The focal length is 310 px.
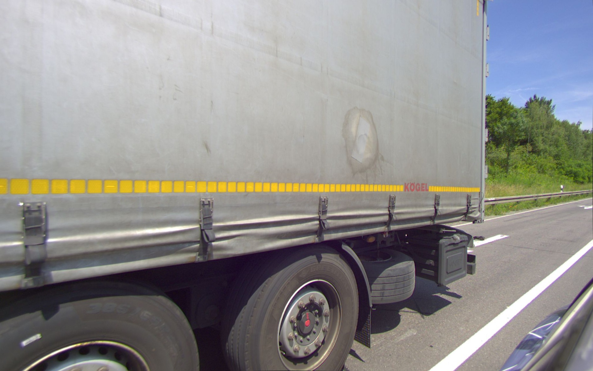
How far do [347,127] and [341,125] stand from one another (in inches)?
1.5

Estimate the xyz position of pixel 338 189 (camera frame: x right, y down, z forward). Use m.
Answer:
(0.33, 0.05, 2.21)

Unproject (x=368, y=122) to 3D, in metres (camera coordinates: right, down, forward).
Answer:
(0.52, -0.39, 2.09)

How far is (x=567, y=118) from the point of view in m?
75.5

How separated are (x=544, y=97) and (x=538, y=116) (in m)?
19.3

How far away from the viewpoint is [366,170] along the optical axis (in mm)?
2170

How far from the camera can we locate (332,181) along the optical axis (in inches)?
81.7

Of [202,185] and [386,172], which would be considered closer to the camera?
[202,185]

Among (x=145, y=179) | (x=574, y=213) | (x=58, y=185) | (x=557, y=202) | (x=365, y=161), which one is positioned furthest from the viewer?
(x=557, y=202)

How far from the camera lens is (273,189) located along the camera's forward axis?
6.26 feet

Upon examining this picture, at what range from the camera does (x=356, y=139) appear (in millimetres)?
1903

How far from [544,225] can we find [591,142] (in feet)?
304

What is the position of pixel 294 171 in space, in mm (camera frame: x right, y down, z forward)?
(12, -52, 1650)

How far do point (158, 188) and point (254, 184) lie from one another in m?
0.48

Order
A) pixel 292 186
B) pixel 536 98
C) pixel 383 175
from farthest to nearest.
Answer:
pixel 536 98 → pixel 383 175 → pixel 292 186

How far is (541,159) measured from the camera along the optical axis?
5259cm

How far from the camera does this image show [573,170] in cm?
5592

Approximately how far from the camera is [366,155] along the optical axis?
2.10m

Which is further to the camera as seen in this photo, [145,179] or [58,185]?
[145,179]

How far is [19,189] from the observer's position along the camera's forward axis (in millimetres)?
1062

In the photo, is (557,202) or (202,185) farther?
(557,202)

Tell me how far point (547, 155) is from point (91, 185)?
237 feet

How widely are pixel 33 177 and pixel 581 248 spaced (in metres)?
9.66
